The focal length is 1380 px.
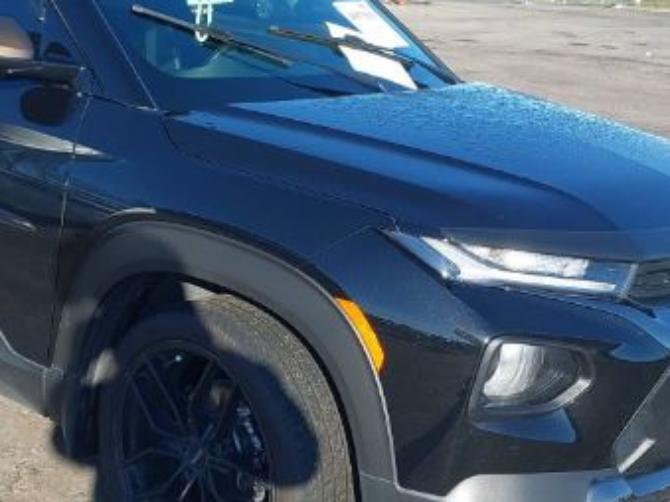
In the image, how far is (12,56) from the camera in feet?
11.8

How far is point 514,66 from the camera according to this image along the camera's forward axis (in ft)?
61.3

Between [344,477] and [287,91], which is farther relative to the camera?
[287,91]

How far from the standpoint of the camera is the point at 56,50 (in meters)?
3.78

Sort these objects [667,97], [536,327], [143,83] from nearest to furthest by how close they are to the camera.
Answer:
[536,327]
[143,83]
[667,97]

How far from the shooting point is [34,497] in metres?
4.11

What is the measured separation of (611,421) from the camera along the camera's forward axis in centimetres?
317

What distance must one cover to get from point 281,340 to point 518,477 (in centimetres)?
63

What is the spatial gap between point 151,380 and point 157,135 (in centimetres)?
64

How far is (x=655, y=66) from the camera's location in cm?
2042

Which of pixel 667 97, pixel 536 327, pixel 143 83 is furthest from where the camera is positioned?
pixel 667 97

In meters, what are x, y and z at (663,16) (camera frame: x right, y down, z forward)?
(8.85, -6.36, 38.19)

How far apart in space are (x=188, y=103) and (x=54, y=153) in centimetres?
39

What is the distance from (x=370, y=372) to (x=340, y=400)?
145 mm

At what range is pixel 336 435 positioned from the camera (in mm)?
3246

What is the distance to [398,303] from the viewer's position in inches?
122

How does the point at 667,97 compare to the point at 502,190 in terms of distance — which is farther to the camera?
the point at 667,97

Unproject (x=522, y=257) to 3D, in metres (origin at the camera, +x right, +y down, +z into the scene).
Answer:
(0.42, 0.01, 3.14)

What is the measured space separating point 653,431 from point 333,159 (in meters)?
0.98

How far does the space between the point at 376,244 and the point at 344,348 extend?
0.25m

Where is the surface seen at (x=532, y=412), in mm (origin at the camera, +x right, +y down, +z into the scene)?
(435, 356, 3111)

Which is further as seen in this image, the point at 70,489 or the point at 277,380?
the point at 70,489

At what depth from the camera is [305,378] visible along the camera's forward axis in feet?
10.7
